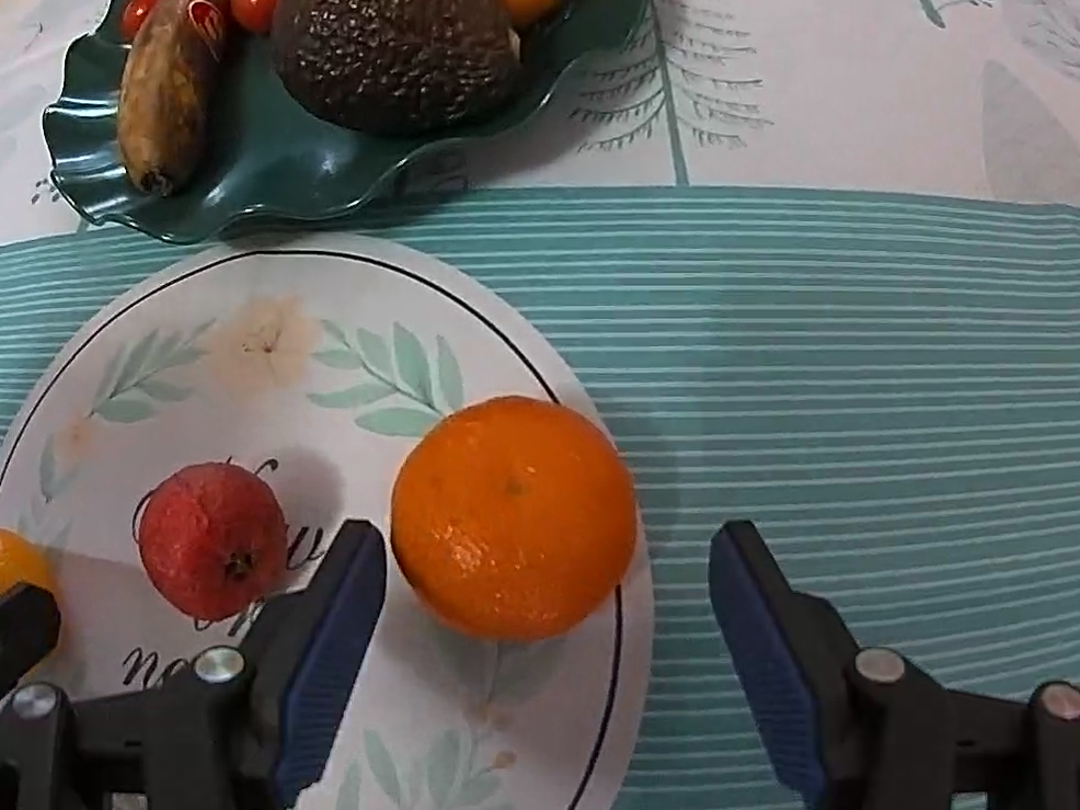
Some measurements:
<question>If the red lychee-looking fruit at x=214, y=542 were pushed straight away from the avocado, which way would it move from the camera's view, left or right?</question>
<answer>Left.</answer>
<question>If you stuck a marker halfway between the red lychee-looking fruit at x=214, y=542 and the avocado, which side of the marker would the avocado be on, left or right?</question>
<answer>Right.</answer>
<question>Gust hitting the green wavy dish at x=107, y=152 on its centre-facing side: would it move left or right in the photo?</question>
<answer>Left.</answer>
